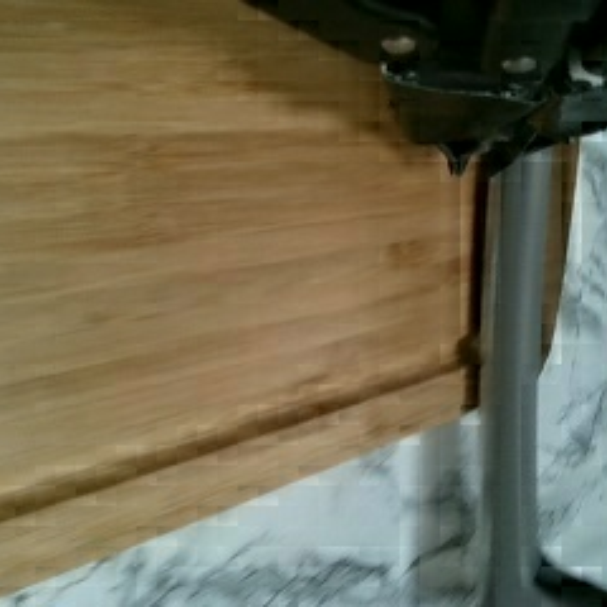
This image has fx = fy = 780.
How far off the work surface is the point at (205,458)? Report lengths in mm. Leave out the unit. 19
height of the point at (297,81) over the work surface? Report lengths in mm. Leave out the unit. 19
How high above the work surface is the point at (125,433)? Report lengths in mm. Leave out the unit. 19
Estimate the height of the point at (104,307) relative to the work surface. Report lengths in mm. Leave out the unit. 19
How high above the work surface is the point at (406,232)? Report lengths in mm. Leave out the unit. 19
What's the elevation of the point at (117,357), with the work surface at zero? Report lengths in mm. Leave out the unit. 19
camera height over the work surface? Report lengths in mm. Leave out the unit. 163
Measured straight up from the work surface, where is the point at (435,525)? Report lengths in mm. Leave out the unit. 0
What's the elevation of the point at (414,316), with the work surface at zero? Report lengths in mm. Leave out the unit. 19
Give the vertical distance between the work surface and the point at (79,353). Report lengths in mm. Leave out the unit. 19
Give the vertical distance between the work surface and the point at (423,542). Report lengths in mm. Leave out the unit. 0
